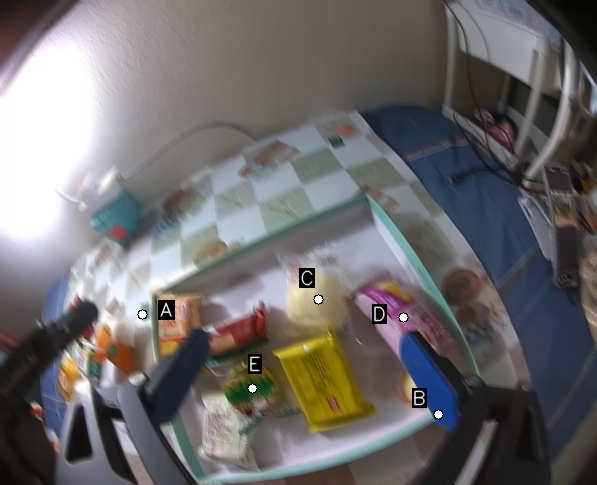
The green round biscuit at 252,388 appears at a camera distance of 7 in.
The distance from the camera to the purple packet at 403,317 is 6 in.
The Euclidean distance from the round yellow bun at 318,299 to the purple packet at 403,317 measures 3 in.
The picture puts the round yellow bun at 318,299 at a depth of 7 in.
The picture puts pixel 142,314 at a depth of 11 in.
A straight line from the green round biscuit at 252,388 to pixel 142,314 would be 9 in long.
